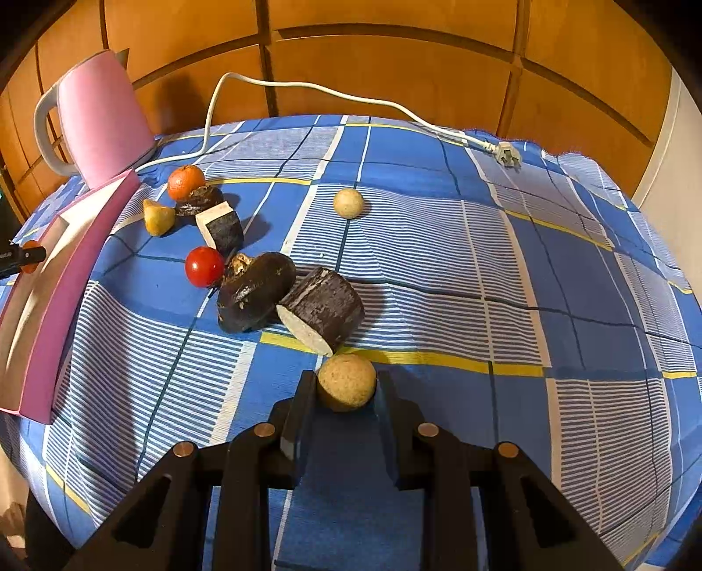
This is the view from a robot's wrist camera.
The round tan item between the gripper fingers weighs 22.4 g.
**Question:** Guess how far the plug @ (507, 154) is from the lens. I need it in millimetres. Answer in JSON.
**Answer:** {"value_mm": 256}

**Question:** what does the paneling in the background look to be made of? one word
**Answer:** Wood

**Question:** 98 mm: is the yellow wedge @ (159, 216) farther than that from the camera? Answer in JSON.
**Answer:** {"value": true}

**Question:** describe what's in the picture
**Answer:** A black two-finger gripper is at a small round tan item on a blue checked cloth, with assorted produce-like items, a pink open box, a pink kettle and a white power cord around it.

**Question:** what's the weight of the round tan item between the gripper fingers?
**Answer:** 22.4 g

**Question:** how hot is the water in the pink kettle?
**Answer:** Can't tell the water temperature from a photo.

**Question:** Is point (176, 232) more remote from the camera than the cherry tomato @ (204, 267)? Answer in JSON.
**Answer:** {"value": true}

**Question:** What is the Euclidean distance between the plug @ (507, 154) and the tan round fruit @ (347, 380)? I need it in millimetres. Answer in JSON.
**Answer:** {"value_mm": 336}

